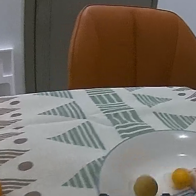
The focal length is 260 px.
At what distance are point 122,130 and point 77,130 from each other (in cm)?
6.7

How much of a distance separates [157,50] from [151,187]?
642 millimetres

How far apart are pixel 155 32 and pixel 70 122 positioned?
0.539m

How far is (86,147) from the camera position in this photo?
0.331 m

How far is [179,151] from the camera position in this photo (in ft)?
0.984

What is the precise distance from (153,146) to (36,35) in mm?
1454

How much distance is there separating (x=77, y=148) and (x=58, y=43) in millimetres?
1411

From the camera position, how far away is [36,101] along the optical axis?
45.4 cm

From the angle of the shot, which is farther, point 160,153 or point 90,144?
point 90,144

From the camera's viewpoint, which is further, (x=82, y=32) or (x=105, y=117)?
(x=82, y=32)

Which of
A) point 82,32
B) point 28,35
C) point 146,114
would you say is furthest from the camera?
point 28,35

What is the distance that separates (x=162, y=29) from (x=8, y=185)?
0.706 m

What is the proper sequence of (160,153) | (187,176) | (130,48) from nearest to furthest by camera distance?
(187,176), (160,153), (130,48)

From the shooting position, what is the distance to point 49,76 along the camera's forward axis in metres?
1.716

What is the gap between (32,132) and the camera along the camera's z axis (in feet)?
1.157

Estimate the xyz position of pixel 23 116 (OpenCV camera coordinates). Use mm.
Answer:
(-124, 27, 407)

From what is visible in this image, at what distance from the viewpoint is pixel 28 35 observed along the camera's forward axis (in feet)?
5.165

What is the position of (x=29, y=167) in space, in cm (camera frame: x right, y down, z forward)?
(-8.4, 8.0, 28.9)

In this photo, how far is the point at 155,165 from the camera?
28.6cm

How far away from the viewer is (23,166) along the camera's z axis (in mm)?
289

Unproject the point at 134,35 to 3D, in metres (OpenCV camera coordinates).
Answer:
(0.111, -0.202, 0.798)

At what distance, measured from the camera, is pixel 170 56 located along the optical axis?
819 mm
